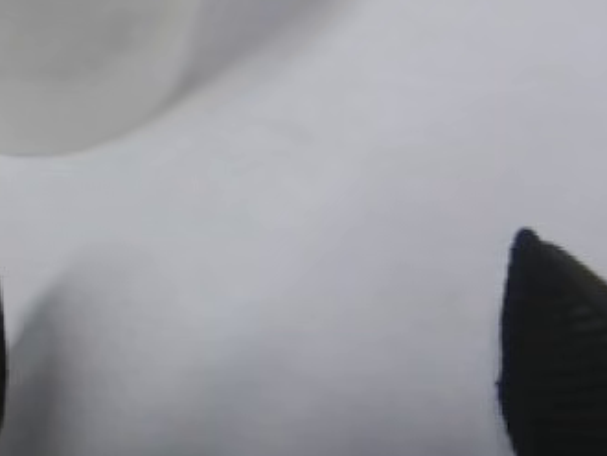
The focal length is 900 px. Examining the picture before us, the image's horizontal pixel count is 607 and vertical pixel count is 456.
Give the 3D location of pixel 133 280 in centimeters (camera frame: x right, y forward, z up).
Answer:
(-2.8, 15.1, -0.9)

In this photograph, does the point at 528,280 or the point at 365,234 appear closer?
the point at 528,280

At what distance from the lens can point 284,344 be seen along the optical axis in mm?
146

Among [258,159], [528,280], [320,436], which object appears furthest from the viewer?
[258,159]

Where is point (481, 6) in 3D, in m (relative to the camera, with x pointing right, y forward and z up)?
(0.040, 0.198, 0.049)

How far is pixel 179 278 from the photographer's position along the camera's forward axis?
152 millimetres

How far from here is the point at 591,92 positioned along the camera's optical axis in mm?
185

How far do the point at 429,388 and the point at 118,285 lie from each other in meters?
0.052

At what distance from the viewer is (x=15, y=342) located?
14.2cm

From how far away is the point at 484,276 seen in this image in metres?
0.157

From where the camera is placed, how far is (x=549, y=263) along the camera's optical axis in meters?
0.114

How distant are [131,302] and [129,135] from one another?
3.6 centimetres

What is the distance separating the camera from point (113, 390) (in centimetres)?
13.9

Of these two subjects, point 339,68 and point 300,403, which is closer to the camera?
point 300,403

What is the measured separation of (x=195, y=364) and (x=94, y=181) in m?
0.041

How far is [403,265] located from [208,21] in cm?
7.0

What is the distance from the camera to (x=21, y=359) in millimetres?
141

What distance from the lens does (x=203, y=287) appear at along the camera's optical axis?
15.1cm

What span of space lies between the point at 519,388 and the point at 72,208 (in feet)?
0.266

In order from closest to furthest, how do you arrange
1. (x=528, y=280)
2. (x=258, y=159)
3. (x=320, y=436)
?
(x=528, y=280) → (x=320, y=436) → (x=258, y=159)

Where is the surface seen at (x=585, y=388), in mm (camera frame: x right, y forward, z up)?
(30, 101, -17)
